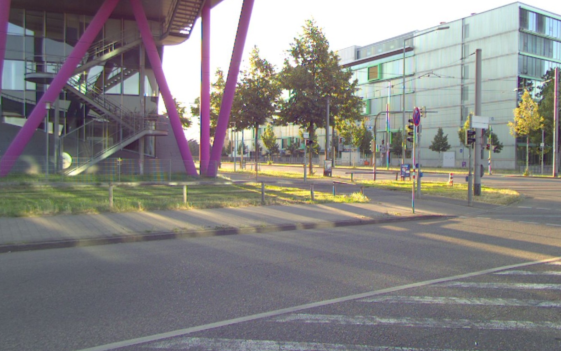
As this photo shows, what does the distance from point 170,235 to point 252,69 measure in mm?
40900

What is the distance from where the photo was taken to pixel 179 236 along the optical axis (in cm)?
916

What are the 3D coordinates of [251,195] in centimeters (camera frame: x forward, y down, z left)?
(1761, 76, 112)

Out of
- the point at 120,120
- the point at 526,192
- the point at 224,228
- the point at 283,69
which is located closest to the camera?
the point at 224,228

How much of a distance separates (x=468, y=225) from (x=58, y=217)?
32.5 ft

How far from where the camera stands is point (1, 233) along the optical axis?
28.5 feet

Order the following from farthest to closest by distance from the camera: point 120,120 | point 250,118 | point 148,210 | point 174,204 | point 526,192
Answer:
point 250,118 → point 120,120 → point 526,192 → point 174,204 → point 148,210

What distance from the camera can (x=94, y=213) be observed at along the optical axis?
11.3 meters

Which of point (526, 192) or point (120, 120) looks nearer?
point (526, 192)

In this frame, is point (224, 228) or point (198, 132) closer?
point (224, 228)

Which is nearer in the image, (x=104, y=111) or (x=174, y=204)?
(x=174, y=204)

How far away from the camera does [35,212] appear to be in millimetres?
11259

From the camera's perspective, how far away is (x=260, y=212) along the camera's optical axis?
12.5 m

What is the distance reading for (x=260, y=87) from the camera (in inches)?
1959

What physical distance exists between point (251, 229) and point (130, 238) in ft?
8.66

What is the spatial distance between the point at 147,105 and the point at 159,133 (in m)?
3.19

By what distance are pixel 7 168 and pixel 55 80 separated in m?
6.41

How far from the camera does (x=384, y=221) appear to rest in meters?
12.1

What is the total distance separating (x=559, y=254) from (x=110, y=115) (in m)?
31.3

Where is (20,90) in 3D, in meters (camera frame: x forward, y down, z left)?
(33.11, -5.96, 18.99)

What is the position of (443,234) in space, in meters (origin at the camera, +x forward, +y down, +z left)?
(9.68, 1.22, -3.48)

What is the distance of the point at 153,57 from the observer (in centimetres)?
3074

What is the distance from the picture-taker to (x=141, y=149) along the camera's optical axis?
107 ft
